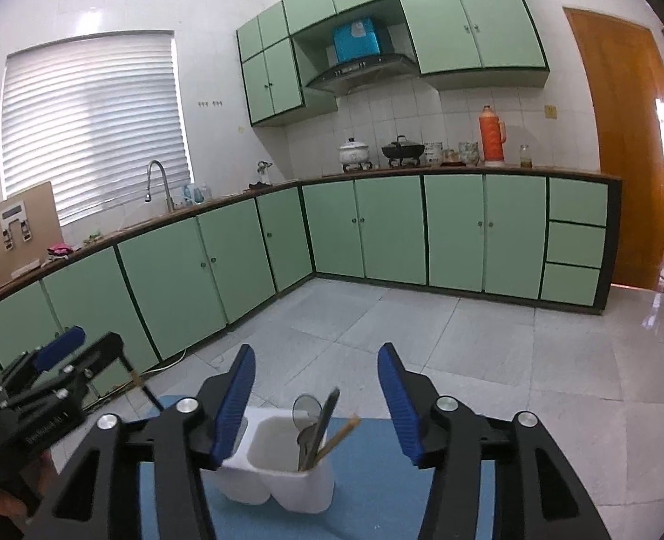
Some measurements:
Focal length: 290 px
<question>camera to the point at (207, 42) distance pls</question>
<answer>Looks like 1.728 m.</answer>
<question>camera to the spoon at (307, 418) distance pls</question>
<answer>Looks like 0.244 m.</answer>
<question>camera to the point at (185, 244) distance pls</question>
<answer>Looks like 1.394 m.</answer>
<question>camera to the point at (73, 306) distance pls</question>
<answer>Looks like 0.918 m.</answer>
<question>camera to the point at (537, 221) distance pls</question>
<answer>Looks like 1.217 m.</answer>
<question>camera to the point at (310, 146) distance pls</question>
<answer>Looks like 2.546 m.</answer>
